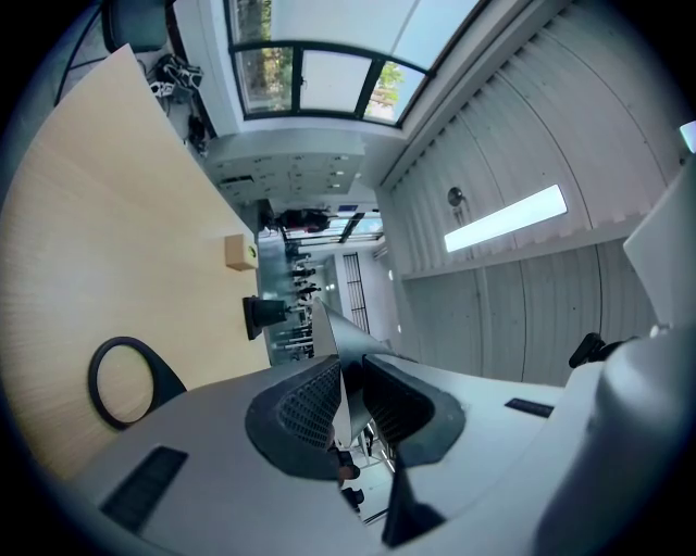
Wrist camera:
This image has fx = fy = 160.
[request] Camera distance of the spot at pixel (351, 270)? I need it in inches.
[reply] I'd estimate 181.3 inches.
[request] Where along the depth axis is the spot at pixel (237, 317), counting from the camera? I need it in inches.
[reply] 22.4 inches from the camera.
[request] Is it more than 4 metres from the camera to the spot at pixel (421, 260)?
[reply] No.
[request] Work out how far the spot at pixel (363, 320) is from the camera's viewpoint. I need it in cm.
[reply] About 451.6 centimetres from the camera.
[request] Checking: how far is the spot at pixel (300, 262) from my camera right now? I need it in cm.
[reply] Its depth is about 436.9 centimetres.
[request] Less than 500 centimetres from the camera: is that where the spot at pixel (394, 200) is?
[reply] Yes.
